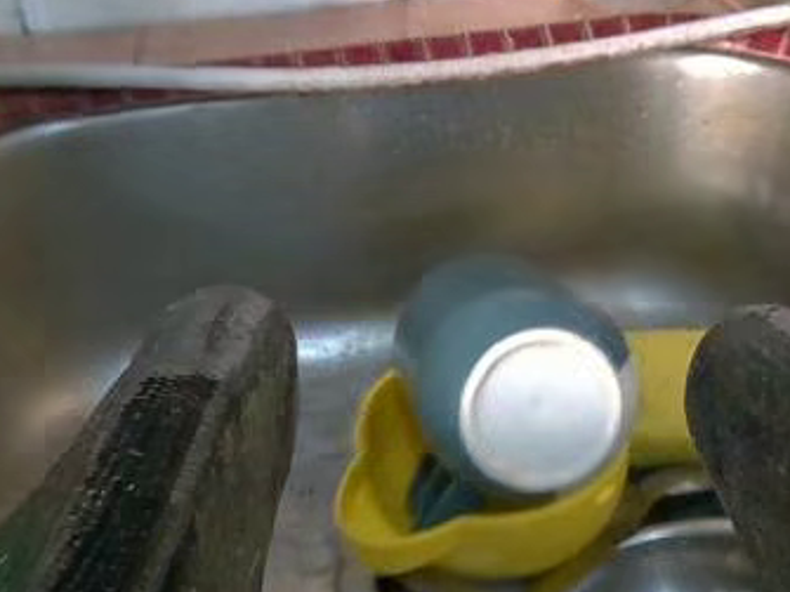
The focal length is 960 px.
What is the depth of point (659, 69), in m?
0.422
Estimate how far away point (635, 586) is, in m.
0.331
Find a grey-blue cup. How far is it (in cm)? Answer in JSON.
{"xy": [519, 376], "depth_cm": 30.7}
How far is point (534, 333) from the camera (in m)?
0.307
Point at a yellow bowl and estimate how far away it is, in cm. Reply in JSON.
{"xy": [486, 546], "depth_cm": 33.0}
